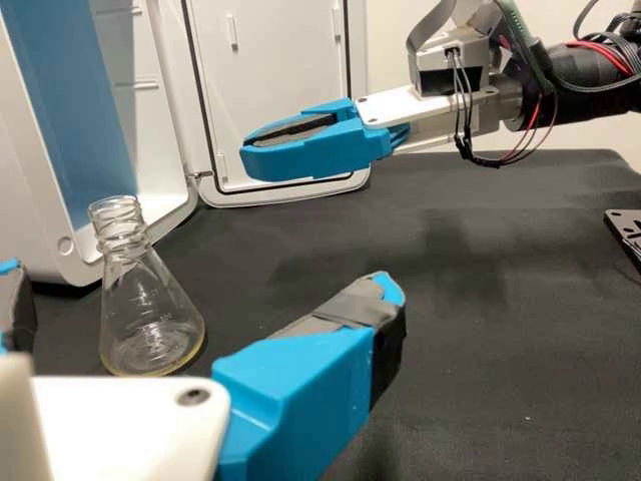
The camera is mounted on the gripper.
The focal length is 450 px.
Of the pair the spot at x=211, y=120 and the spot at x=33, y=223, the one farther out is the spot at x=211, y=120.
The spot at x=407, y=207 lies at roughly 61.8 centimetres from the camera.
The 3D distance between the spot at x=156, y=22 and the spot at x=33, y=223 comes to 29.8 centimetres.
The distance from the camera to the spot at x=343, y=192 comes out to 69.4 centimetres.
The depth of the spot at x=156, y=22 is 56.4 centimetres.
